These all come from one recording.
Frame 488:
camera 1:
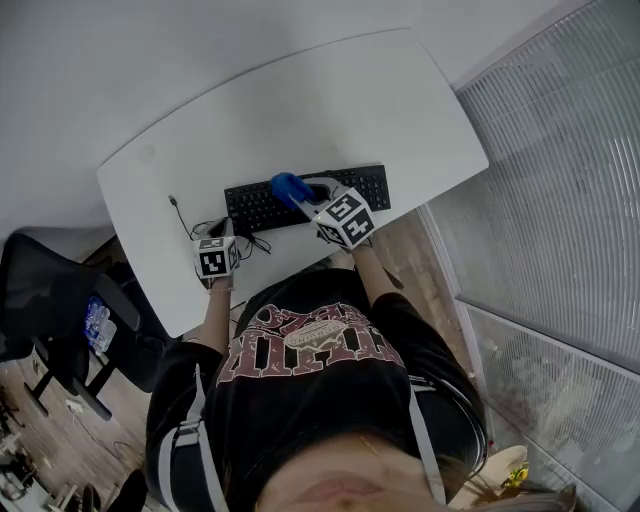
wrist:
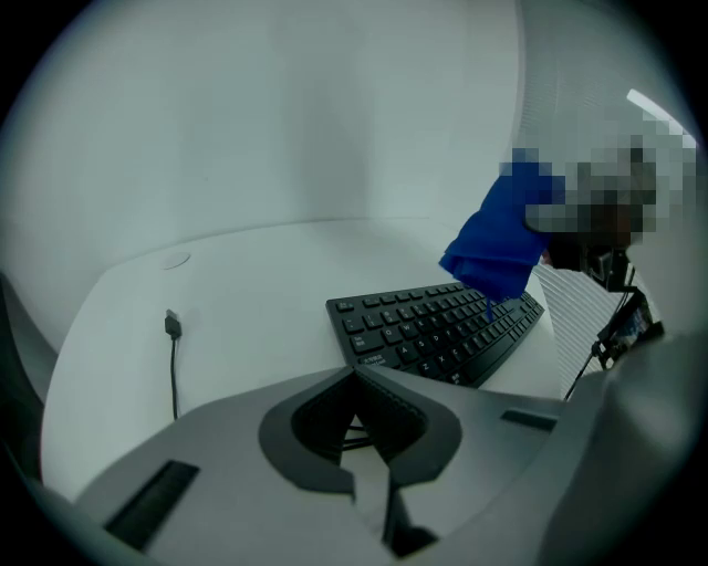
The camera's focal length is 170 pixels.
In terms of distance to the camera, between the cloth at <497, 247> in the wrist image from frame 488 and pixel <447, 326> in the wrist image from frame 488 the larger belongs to pixel <447, 326> in the wrist image from frame 488.
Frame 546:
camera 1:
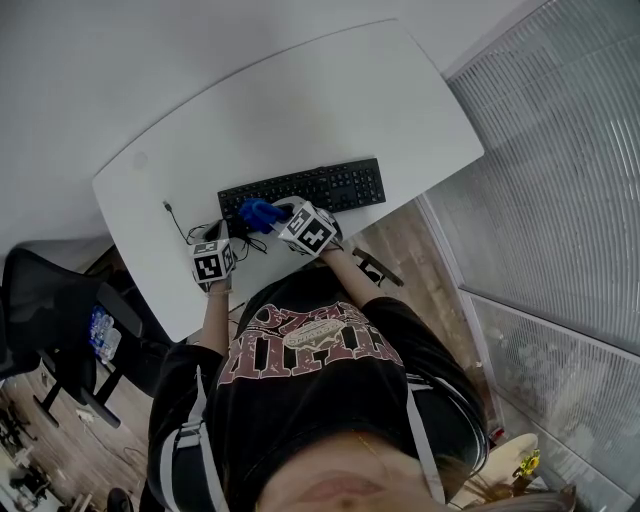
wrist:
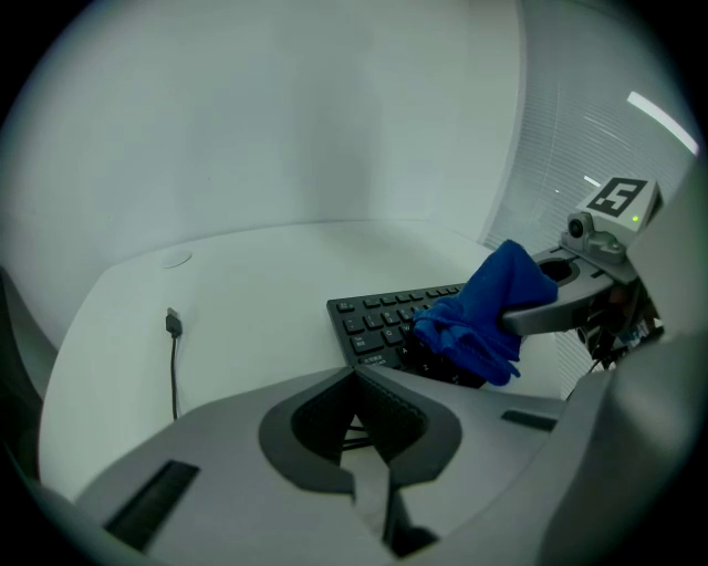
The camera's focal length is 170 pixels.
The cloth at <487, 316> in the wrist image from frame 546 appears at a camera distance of 11 cm.
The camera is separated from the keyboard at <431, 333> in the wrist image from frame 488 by 16 cm.
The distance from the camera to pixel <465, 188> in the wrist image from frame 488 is 63 cm.
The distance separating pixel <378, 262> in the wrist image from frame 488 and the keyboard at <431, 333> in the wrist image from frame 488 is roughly 17 cm.
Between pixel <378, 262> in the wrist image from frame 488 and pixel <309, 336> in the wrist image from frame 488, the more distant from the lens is pixel <378, 262> in the wrist image from frame 488.
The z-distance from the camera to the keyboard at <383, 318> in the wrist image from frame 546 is 16 cm.
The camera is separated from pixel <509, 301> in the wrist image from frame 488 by 23 cm.
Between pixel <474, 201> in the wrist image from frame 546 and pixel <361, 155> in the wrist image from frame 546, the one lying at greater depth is pixel <474, 201> in the wrist image from frame 546.
